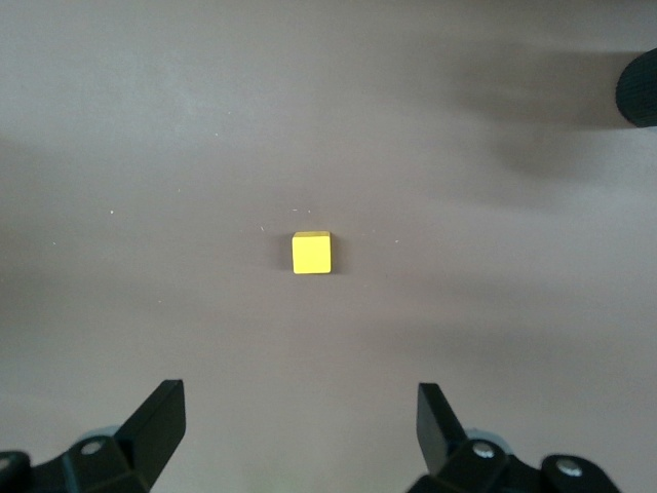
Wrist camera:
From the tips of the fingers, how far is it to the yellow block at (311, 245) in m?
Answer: About 0.359 m straight-line.
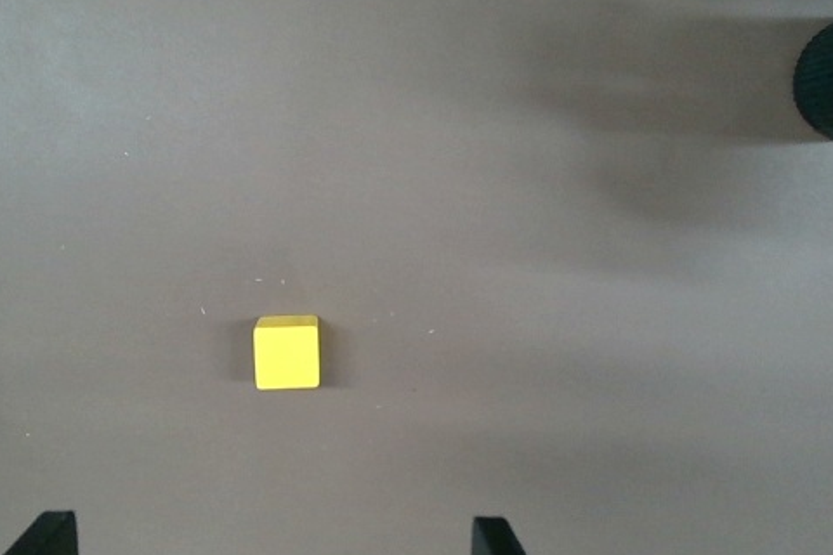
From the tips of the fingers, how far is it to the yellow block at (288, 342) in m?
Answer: About 0.352 m straight-line.
